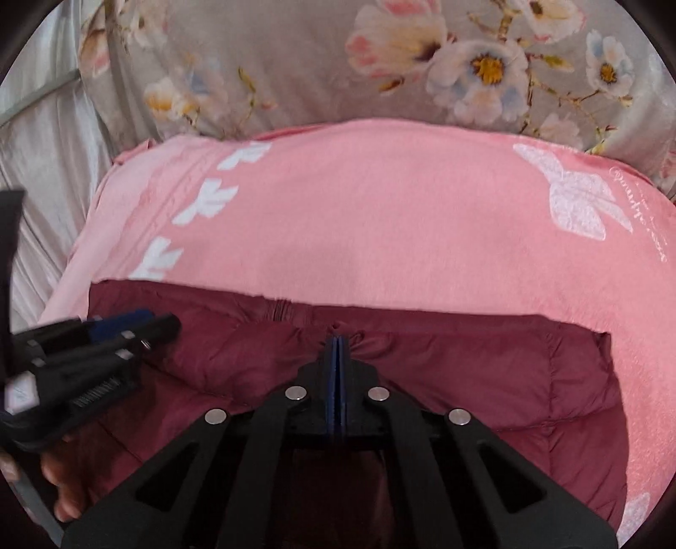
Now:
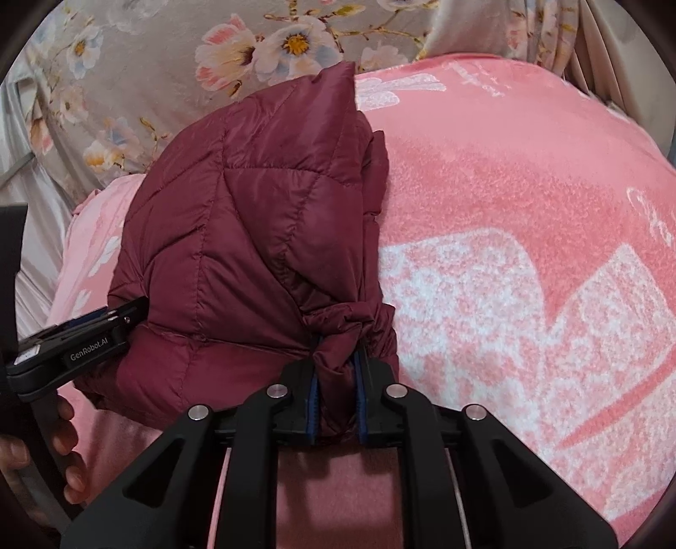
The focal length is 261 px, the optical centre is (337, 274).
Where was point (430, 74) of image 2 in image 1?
[604, 181]
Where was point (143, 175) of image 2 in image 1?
[219, 146]
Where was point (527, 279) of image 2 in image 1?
out of view
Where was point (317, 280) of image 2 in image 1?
moved
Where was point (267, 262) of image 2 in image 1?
out of view
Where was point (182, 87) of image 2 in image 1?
[319, 50]
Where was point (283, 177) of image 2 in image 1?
out of view
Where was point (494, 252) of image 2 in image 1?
out of view
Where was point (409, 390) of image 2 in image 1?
on the gripper
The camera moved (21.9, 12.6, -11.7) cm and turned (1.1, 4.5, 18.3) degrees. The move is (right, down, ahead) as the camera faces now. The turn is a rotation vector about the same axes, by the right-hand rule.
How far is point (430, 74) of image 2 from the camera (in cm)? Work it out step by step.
In image 1: (604, 181)
Lens distortion: too large to triangulate
Estimated depth ≈ 44.4 cm
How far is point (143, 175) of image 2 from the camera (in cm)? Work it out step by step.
In image 1: (219, 146)
Lens distortion: too large to triangulate
Estimated depth ≈ 59.8 cm
